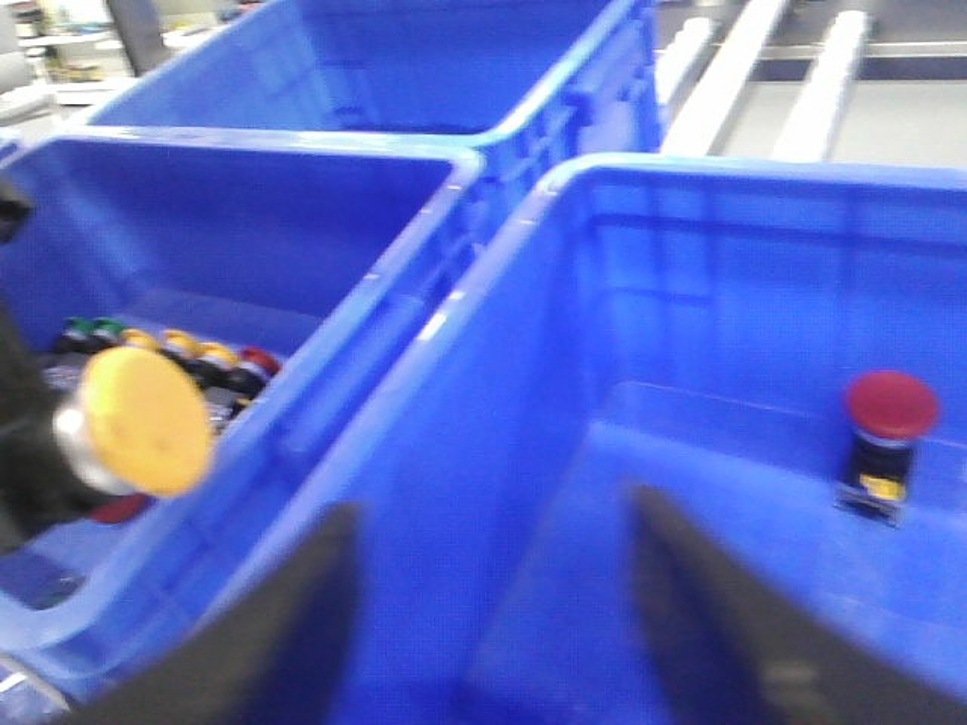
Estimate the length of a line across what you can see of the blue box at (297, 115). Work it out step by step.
True size ≈ 48.1 cm
Endpoints: (92, 115), (658, 115)
Apparent size = 658 - 92 = 566 px
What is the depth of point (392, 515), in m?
0.280
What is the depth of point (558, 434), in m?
0.407
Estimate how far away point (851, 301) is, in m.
0.355
